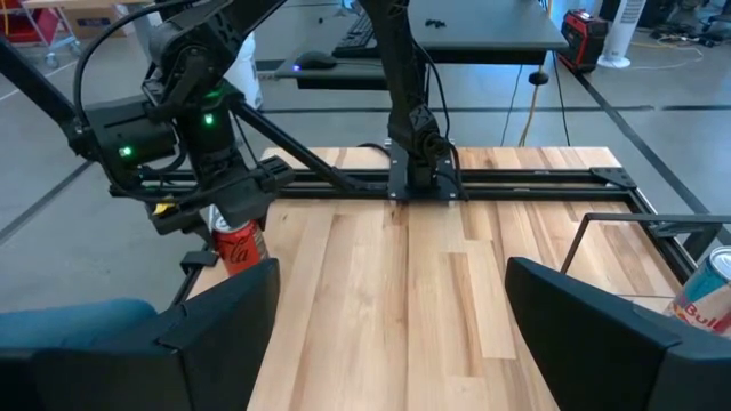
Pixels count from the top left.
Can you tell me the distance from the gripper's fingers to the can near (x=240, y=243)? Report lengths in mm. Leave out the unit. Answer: 429
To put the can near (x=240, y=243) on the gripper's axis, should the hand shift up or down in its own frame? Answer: down
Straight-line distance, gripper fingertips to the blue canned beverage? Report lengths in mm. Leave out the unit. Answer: 401
